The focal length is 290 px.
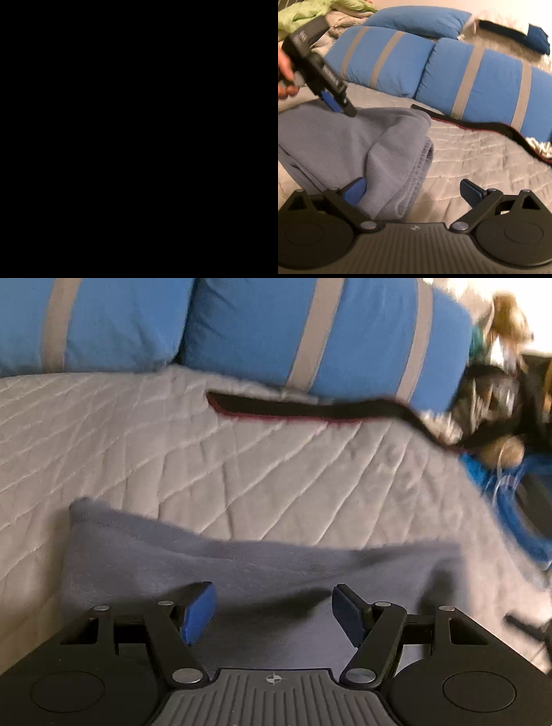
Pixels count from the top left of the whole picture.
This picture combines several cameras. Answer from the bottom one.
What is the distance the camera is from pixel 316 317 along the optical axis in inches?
15.66

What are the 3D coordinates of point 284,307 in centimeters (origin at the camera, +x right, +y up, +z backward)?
(1.3, 30.0, -37.9)

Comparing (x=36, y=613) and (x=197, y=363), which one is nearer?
(x=36, y=613)

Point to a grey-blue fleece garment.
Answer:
(235,563)

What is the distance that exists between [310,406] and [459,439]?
0.382m

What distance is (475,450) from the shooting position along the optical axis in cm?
54.7

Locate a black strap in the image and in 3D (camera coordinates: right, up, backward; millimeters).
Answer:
(295, 408), at (30, 142, -428)

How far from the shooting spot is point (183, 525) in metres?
0.233

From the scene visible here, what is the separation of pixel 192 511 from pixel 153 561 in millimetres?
102

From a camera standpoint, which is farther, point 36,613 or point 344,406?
point 344,406

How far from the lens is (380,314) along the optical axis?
1.370 feet

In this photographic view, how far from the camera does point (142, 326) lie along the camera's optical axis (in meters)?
0.329

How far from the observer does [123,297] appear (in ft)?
0.960

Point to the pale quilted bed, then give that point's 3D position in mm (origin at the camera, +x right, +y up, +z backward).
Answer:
(157, 445), at (-121, 59, -279)

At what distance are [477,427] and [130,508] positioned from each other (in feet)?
2.295

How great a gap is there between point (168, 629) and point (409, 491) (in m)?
0.390

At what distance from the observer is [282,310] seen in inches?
15.00

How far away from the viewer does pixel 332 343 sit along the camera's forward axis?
42.9 centimetres

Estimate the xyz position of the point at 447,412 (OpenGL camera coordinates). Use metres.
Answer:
(0.400, 0.217, -0.578)

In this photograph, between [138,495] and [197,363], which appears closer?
[138,495]
